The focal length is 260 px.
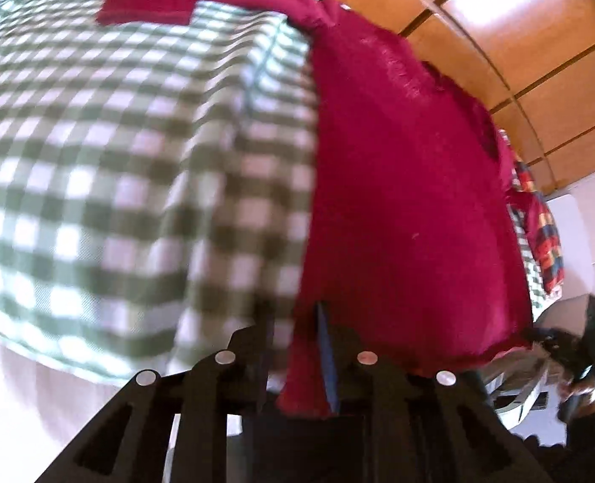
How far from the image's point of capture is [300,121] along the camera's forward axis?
0.160 metres

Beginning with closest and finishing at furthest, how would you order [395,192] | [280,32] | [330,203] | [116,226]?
[116,226], [330,203], [395,192], [280,32]

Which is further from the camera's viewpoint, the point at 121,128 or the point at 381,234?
the point at 381,234

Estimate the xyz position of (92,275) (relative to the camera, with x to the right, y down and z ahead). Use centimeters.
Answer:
(-8.4, 1.4, 8.1)

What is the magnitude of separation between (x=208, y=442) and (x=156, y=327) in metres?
0.060

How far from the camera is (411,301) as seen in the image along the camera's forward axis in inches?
5.98

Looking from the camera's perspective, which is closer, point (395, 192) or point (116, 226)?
point (116, 226)

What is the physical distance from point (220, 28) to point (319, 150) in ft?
0.526

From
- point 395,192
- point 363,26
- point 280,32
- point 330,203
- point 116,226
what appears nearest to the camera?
point 116,226

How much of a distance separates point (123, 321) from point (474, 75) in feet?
2.657

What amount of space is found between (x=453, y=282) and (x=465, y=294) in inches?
0.76

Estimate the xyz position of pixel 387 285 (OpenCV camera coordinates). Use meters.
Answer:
(0.054, 0.026, 0.147)

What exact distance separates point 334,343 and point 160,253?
0.075 meters

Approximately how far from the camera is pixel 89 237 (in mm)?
83

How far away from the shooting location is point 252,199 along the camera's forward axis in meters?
0.122

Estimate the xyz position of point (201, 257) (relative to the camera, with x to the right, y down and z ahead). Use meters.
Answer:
(-0.039, 0.006, 0.100)

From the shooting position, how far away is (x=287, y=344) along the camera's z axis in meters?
0.114

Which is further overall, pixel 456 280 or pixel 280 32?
pixel 280 32

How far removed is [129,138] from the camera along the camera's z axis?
10.2 cm

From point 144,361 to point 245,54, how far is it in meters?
0.180

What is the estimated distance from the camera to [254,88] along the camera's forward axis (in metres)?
0.151

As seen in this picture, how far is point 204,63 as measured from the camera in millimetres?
144

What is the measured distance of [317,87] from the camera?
0.187m
